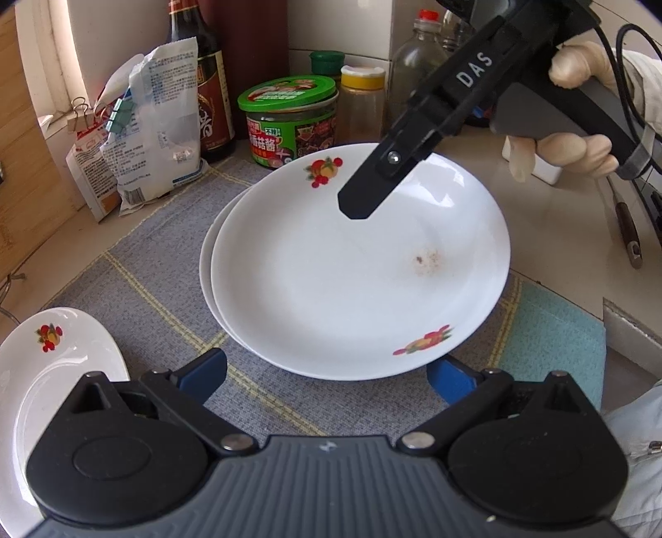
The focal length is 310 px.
Q1. So how far away from us is the surface at (117,200) in this picture? Give it in inches.
A1. The surface at (117,200) has a depth from the camera of 10.7 inches.

Q2. What is the depth value of the surface at (271,258)? Give it in inches.
A2. The distance from the camera to the surface at (271,258) is 7.6 inches.

Q3. Find which of the surface at (356,13) and the surface at (140,411) lies farther from the camera.
A3. Comparing the surface at (356,13) with the surface at (140,411), the object at greater depth is the surface at (356,13).

Q4. Report the depth value at the surface at (227,199). Give it in inches.
A4. The surface at (227,199) sits 10.9 inches from the camera.

Q5. How much distance separates the camera from the surface at (194,65)? Give it in inches.
A5. The camera is separated from the surface at (194,65) by 8.8 inches.

Q6. Depth estimate for the surface at (363,240), please. Give it in inches.
A6. Along the camera's viewing axis, the surface at (363,240) is 8.0 inches out.

